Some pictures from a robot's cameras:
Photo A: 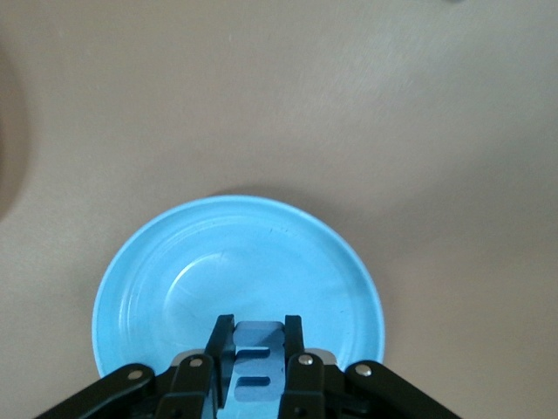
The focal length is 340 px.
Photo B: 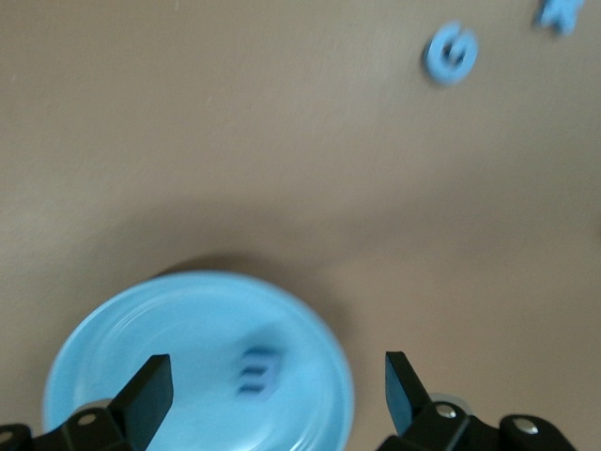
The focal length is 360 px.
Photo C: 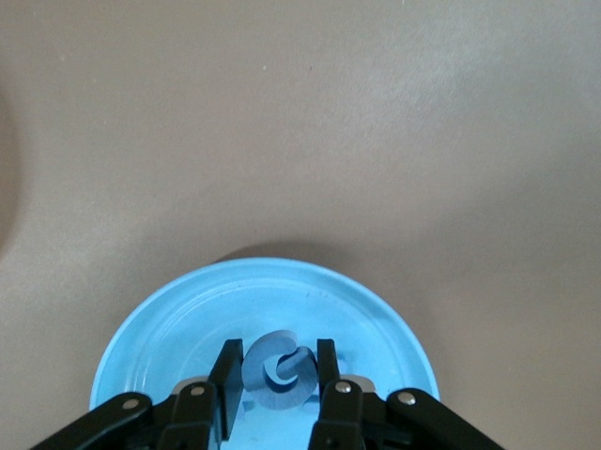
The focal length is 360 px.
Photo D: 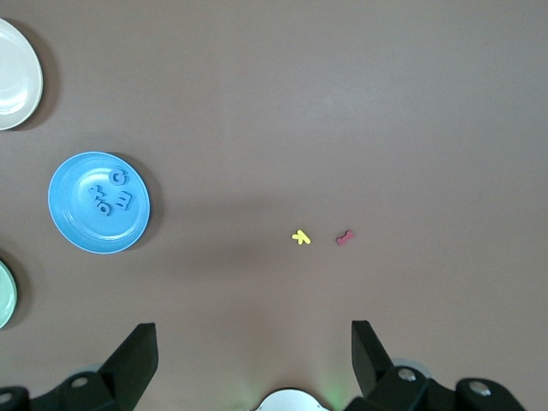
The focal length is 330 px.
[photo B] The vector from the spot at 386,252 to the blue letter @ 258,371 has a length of 5 in.
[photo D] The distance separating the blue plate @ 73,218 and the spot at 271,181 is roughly 16 in.
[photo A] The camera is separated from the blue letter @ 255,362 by 6 in.
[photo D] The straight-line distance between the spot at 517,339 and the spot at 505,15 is 24 in.
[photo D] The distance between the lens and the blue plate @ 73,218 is 25 in.
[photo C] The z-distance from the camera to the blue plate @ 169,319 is 8 in.
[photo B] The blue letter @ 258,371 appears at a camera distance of 10 in.
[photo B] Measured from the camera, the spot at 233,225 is 10 in away.
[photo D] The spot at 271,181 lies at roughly 25 in from the camera.
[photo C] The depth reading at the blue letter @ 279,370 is 6 in.
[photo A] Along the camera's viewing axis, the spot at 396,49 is 9 in out.
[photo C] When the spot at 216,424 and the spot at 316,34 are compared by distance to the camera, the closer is the spot at 216,424.
